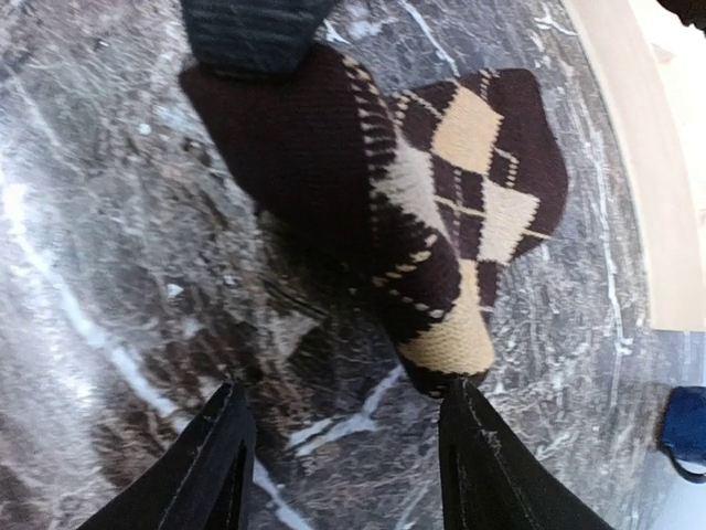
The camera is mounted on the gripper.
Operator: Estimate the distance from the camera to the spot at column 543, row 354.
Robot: about 168 mm
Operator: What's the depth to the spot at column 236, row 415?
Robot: about 68 mm
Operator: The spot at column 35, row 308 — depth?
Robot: about 79 mm
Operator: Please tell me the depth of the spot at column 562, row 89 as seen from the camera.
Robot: about 193 mm
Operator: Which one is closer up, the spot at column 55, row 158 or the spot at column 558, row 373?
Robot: the spot at column 55, row 158
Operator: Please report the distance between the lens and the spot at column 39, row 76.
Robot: about 78 mm
